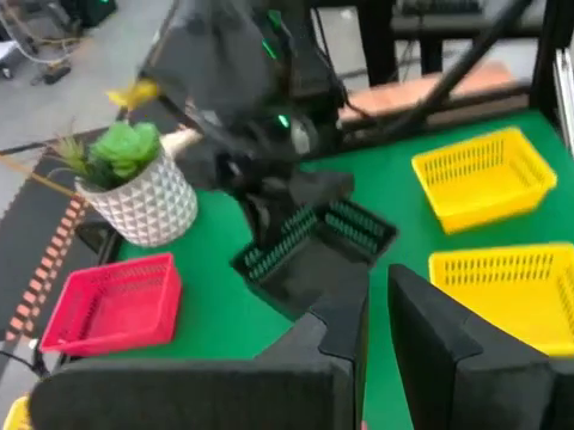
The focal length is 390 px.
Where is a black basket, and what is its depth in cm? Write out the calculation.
Position in the image: (336, 237)
Edges: (256, 292), (369, 213)
Size in the image = sqrt((369 - 256)^2 + (292 - 213)^2) = 138 px
Real size ≈ 14.6 cm
Depth = focal length * real size / size in the image = 390 * 14.6 / 138 = 41.3 cm
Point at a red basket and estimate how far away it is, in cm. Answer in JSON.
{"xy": [114, 315], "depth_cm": 52.8}
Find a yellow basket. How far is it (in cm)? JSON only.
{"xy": [486, 177], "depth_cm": 56.8}
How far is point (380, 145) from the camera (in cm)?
66.2
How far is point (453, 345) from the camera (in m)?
0.063
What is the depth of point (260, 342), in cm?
47.0
